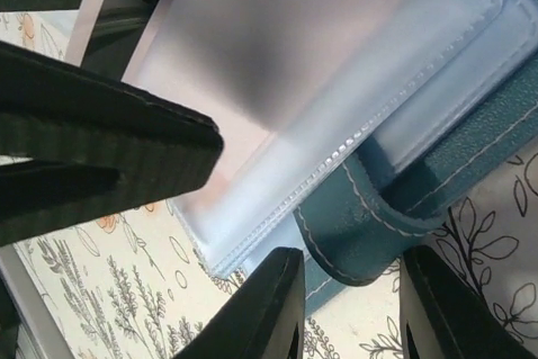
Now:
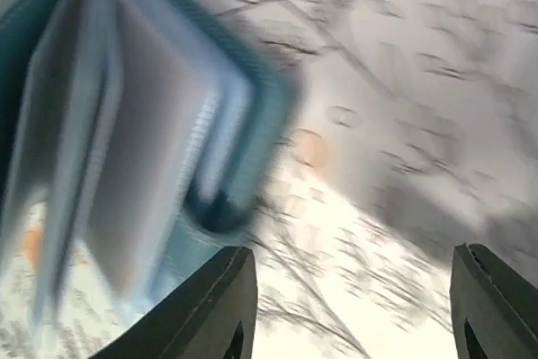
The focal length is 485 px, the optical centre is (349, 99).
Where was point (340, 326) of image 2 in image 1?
out of view
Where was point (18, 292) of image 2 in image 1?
hidden
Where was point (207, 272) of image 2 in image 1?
on the gripper
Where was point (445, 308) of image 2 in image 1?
out of view
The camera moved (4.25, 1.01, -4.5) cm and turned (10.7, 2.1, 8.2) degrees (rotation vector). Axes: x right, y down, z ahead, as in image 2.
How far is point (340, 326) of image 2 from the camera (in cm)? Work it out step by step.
Match in image 1: out of view, so can't triangulate
Estimated depth ≈ 12.1 cm
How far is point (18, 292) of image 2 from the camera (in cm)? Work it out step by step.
Match in image 1: hidden, so can't triangulate
Estimated depth ≈ 24.0 cm
